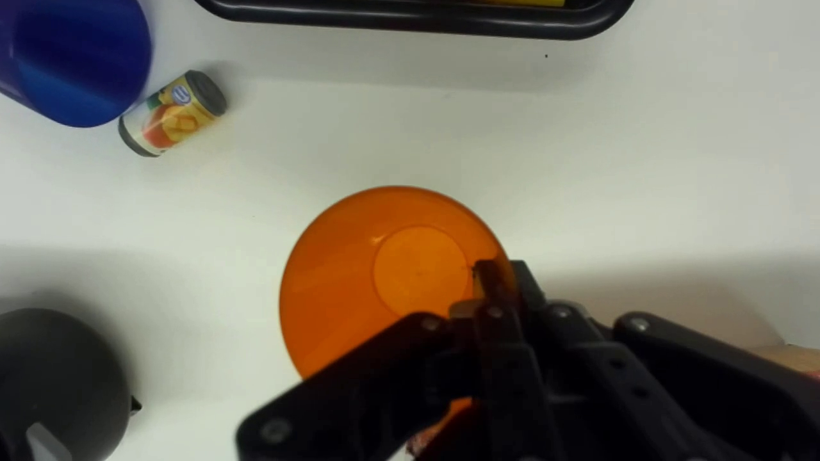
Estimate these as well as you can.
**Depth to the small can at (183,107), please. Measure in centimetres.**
Approximately 25.0 cm

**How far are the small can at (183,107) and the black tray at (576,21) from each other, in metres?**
Approximately 0.209 m

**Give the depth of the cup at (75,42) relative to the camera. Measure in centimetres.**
Approximately 26.0 cm

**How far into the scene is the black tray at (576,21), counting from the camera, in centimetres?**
Approximately 23.7 cm

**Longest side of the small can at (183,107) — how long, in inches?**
Approximately 2.3 in

